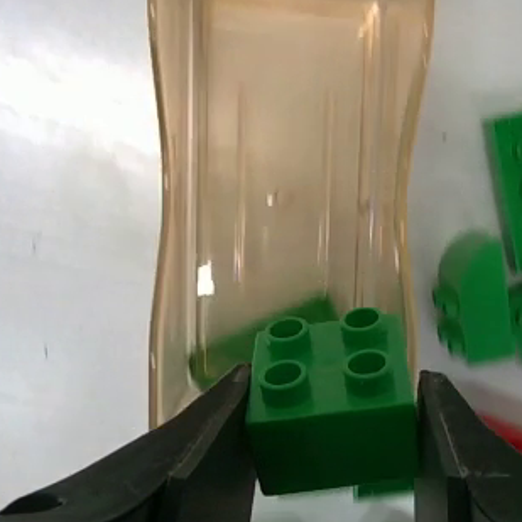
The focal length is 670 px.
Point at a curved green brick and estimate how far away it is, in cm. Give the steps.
Pixel: (472, 286)
Opposite edges: (463, 236), (478, 362)
Apparent size = sqrt((478 - 463)^2 + (362 - 236)^2) = 127 px
Physical size: about 5.1 cm
Depth = focal length * physical size / apparent size = 670 * 5.1 / 127 = 26.9 cm
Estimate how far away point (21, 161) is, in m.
0.247
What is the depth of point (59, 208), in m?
0.253
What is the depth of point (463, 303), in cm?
25.2
